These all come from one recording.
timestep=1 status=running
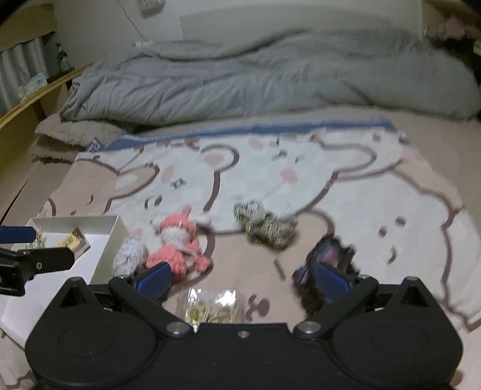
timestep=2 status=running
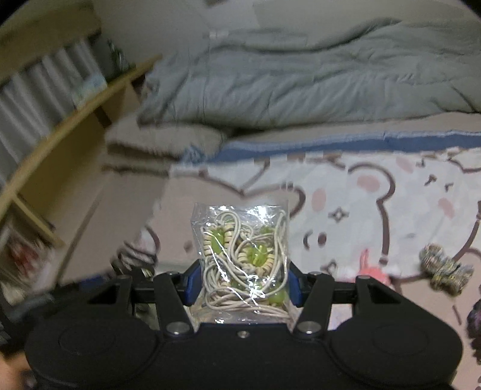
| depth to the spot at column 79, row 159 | 80.2 cm |
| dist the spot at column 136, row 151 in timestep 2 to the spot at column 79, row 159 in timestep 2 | 41.0 cm |
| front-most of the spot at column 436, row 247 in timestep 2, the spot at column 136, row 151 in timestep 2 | the spot at column 436, row 247 in timestep 2 |
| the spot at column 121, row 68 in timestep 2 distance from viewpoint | 90.3 cm |
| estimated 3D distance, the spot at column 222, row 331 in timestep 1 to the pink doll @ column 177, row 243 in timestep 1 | 25.7 cm |
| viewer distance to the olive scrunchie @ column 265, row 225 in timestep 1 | 30.2 cm |
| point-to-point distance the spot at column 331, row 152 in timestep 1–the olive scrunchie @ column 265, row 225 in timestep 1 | 25.2 cm |
